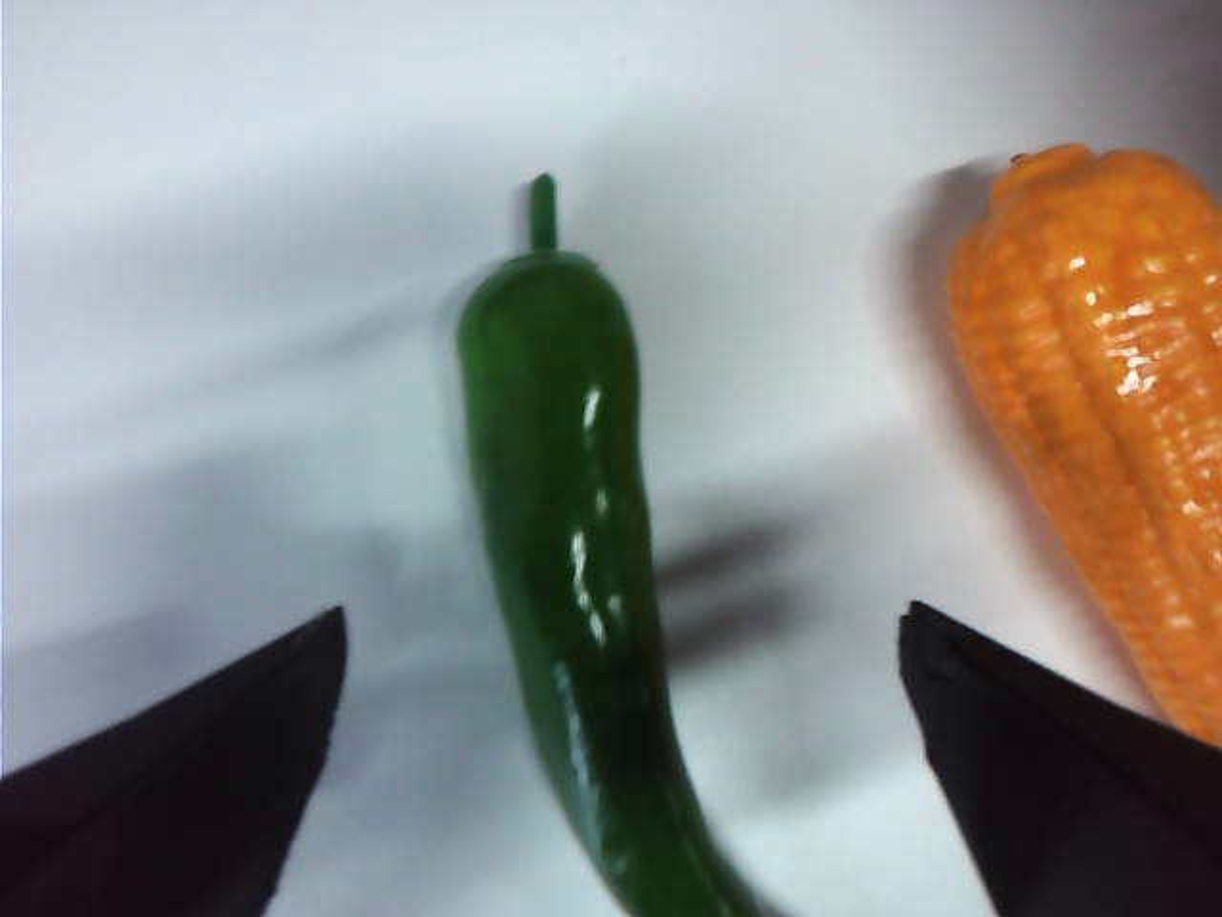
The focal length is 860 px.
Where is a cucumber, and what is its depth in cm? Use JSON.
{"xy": [575, 554], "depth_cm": 14.3}
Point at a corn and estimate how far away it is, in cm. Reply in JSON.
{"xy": [1108, 402], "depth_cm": 14.4}
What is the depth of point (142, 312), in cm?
17.3
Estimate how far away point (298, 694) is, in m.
0.112
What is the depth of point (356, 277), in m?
0.178
